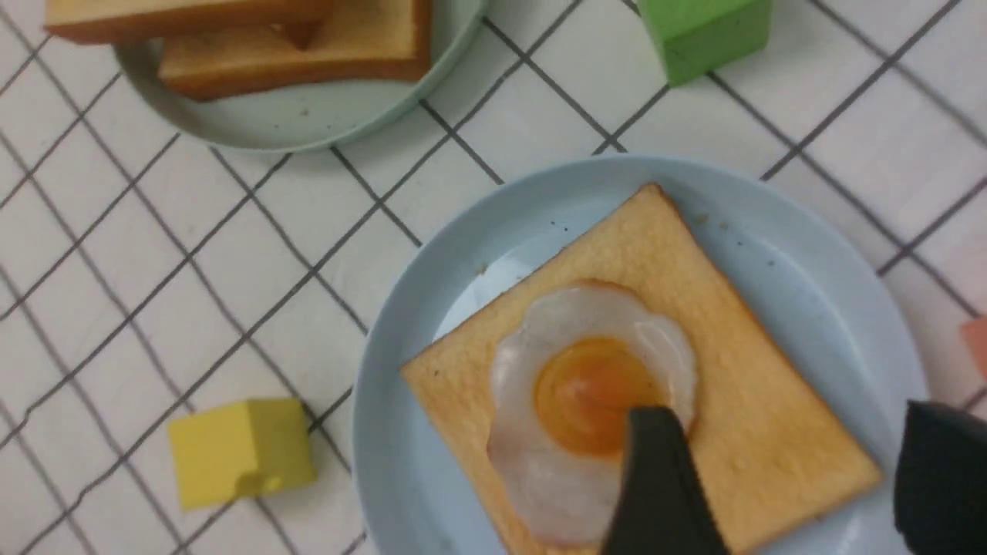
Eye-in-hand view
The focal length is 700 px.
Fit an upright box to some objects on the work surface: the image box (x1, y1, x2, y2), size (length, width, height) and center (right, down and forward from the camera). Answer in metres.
- yellow block: [168, 399, 315, 510]; [0.039, 0.033, 0.033]; [-0.092, 0.065, 0.267] m

